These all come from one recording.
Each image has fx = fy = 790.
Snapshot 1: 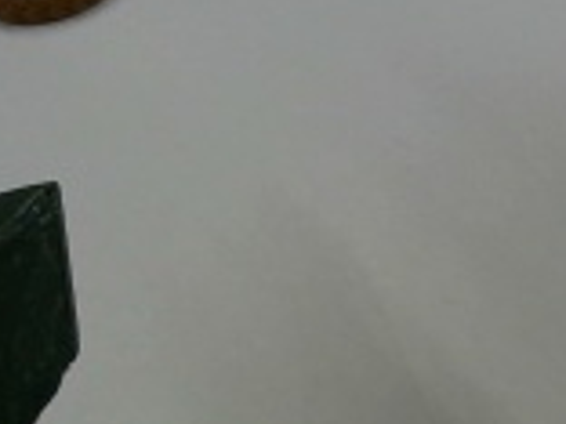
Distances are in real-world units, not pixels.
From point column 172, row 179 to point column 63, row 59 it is 0.06 m.
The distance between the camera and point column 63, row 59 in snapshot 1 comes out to 0.23 m.
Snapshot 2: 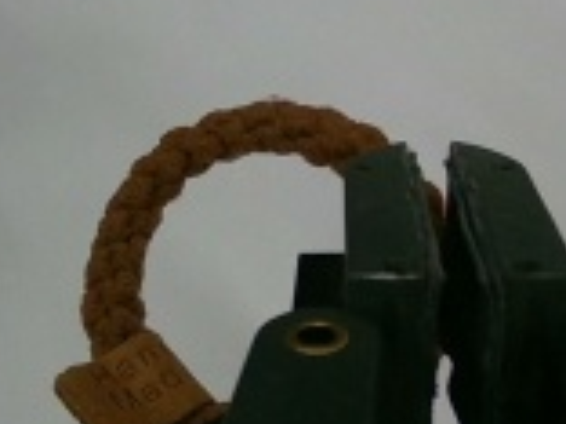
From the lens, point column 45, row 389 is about 0.21 m away.
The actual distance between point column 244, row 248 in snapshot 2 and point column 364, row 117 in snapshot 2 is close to 0.06 m.
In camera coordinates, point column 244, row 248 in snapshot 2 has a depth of 0.22 m.
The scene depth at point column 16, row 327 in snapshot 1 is 0.08 m.
